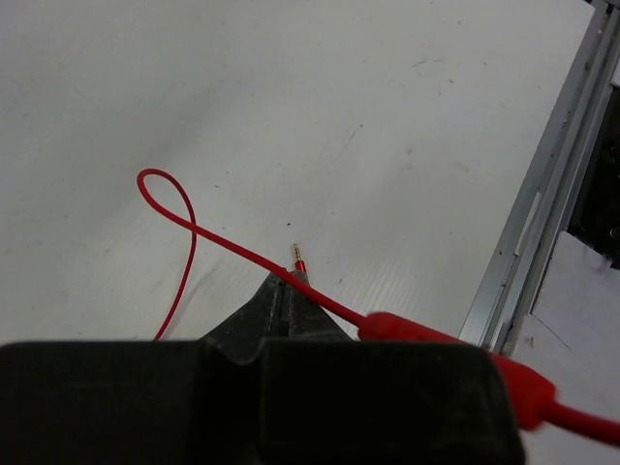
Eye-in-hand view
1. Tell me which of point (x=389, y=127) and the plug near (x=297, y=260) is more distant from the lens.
point (x=389, y=127)
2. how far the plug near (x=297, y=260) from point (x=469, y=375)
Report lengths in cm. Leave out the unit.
25.6
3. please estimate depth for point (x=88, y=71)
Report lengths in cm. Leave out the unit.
30.7
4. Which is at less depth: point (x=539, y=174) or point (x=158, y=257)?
point (x=158, y=257)
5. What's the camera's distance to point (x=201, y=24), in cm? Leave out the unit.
34.2
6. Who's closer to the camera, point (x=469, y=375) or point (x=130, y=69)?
point (x=469, y=375)
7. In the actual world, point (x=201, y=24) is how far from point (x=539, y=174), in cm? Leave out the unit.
34.7
